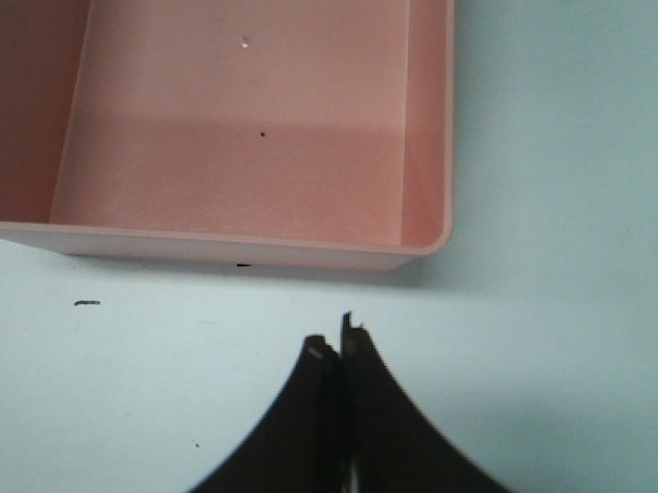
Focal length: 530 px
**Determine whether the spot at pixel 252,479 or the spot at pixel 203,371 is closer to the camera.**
I'd say the spot at pixel 252,479.

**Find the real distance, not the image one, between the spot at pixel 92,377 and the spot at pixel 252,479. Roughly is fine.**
Just about 11 inches.

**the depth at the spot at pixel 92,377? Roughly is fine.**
It's 13 inches away.

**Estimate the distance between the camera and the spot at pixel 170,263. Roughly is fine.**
Around 13 inches.

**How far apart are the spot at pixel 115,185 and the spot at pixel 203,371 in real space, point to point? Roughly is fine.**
I get 5 inches.

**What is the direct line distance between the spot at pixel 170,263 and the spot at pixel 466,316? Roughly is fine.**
My estimate is 7 inches.

